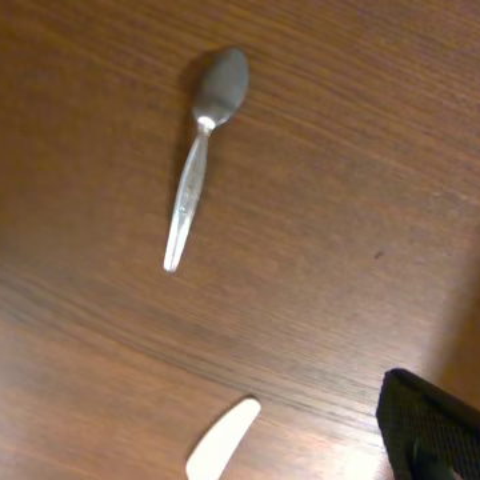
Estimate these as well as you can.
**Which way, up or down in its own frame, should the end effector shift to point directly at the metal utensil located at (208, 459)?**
down

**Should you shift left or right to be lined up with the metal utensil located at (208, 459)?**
right

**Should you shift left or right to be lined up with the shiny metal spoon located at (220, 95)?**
right

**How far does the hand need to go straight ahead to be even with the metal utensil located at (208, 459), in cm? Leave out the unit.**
13.4

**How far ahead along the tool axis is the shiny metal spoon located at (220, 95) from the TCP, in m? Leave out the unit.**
0.175

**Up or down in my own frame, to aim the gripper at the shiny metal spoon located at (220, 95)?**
up

